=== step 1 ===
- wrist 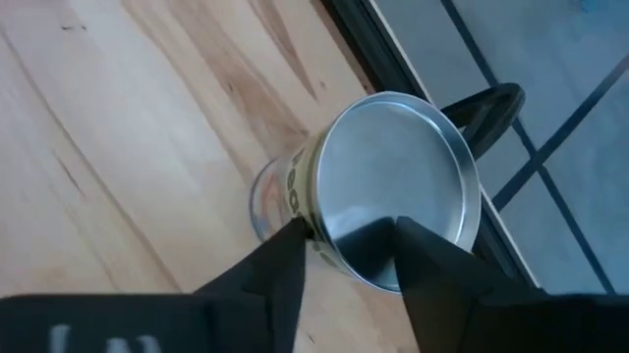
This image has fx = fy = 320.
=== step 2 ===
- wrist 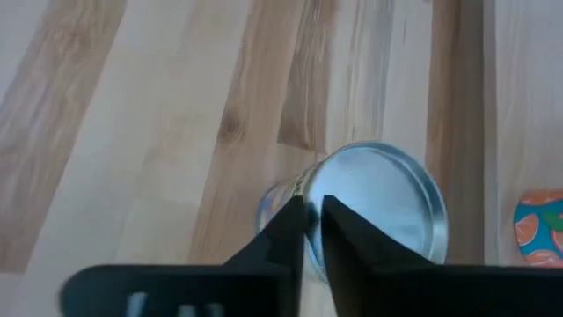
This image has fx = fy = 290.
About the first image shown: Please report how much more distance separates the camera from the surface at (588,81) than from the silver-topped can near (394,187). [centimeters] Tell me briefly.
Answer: The surface at (588,81) is farther by 193.0 centimeters.
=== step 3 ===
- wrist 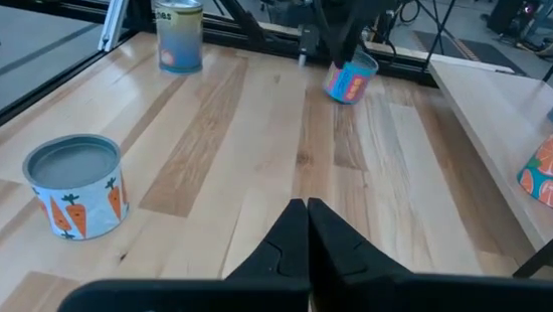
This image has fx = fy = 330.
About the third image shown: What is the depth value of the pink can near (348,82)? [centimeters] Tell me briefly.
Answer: I'd say 49.2 centimeters.
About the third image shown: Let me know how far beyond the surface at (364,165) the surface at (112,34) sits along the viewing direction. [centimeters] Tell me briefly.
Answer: Roughly 13.7 centimeters.
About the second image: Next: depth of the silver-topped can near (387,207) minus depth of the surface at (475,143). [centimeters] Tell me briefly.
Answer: About -12.8 centimeters.
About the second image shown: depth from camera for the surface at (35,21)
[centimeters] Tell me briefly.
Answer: It's roughly 19.7 centimeters from the lens.
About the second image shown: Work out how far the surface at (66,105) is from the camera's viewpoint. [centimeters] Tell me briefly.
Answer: The depth is 19.2 centimeters.
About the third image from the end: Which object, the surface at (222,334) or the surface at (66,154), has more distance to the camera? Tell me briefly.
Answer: The surface at (66,154) is the farther one.
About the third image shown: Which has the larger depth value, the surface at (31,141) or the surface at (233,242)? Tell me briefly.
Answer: The surface at (31,141) is the more distant one.
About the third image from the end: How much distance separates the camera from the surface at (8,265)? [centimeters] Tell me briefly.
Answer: The depth is 14.7 centimeters.
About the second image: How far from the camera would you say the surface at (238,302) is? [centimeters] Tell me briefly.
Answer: I'd estimate 3.6 centimeters.
